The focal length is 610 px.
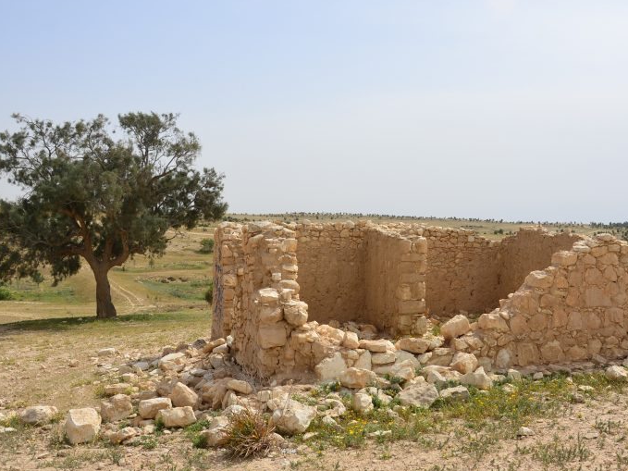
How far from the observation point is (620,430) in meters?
5.84

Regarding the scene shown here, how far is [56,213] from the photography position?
21326mm

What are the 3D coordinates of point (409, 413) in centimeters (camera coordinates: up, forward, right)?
(-195, 667, 105)

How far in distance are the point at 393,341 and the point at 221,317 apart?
3.07 metres

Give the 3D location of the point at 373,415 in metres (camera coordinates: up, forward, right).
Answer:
(-1.95, 6.64, 0.65)

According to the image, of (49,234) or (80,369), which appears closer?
(80,369)

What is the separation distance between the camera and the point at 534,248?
12.6 meters

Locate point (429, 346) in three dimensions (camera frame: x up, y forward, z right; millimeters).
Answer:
(-1499, 8173, 1566)

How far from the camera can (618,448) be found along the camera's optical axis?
5.45 m

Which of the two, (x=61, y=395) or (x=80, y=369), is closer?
(x=61, y=395)

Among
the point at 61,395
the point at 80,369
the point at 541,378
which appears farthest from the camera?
the point at 80,369

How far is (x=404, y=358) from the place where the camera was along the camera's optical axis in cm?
791

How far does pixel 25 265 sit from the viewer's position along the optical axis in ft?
71.5

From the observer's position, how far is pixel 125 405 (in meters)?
7.53

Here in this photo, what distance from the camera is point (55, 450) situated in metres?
6.69

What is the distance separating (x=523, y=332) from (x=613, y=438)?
2611 millimetres

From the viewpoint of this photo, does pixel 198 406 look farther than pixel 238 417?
Yes

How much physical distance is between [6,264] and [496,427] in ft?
64.9

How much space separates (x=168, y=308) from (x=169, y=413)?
65.3 ft

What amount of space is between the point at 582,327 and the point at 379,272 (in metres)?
4.14

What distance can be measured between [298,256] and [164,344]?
12.3 feet

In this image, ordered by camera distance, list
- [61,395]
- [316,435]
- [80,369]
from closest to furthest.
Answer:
[316,435] → [61,395] → [80,369]

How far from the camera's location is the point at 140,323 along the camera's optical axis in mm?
20057
